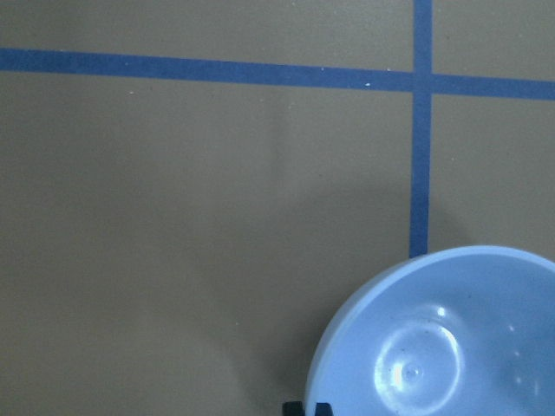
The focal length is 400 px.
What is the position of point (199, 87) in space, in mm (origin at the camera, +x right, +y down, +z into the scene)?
(-36, -57, 187)

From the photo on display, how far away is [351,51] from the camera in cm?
19.7

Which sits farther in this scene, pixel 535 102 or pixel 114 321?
pixel 535 102

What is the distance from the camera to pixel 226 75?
189mm

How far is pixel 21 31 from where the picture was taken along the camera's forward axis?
6.92 inches

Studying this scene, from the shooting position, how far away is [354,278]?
0.659 ft

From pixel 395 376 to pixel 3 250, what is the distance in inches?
7.41

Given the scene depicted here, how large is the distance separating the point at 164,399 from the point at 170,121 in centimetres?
13.0

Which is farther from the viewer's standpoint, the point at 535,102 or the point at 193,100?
the point at 535,102

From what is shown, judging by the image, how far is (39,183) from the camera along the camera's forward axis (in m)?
0.179

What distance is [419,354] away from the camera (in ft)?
0.635

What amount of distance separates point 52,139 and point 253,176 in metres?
0.091

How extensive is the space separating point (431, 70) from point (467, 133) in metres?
0.037

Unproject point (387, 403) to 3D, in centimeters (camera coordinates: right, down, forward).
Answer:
(5.2, 9.2, 19.0)

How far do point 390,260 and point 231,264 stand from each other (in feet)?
0.263

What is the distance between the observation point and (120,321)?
0.610 ft

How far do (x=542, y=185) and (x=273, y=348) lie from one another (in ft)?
0.541

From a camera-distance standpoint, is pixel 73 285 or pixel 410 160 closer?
pixel 73 285

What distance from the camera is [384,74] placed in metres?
0.199

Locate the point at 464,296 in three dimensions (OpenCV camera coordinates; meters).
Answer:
(0.086, 0.040, 0.186)

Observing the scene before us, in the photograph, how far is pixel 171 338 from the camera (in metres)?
0.189
